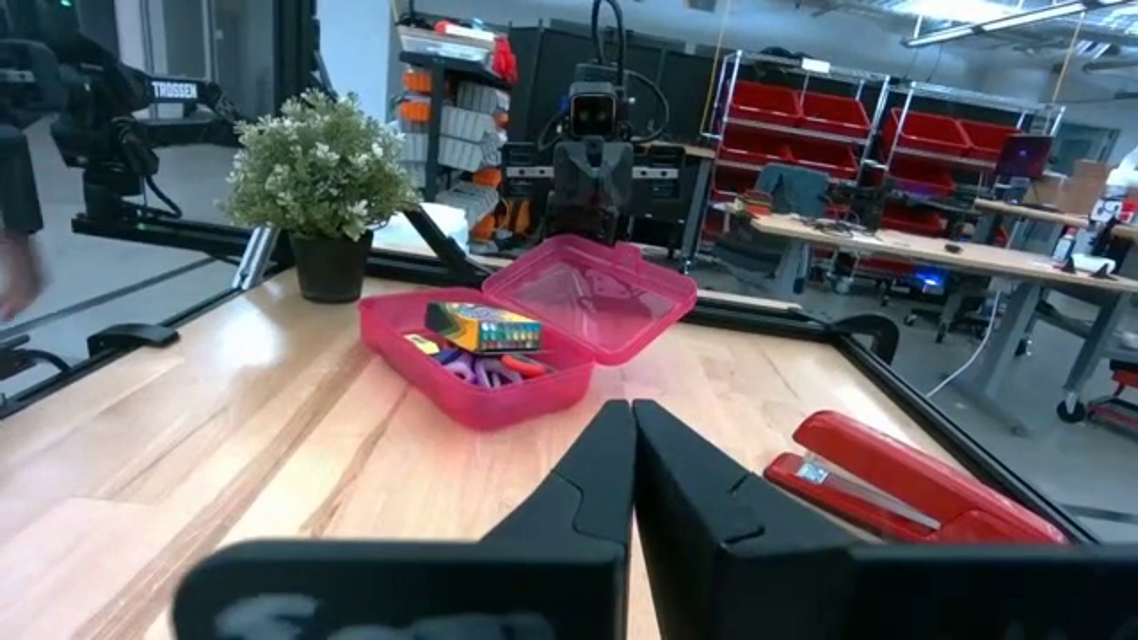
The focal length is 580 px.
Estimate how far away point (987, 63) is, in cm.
425.4
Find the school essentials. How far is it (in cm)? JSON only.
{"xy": [480, 347], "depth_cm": 49.7}
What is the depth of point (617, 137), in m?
0.590
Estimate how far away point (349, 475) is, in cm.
36.8
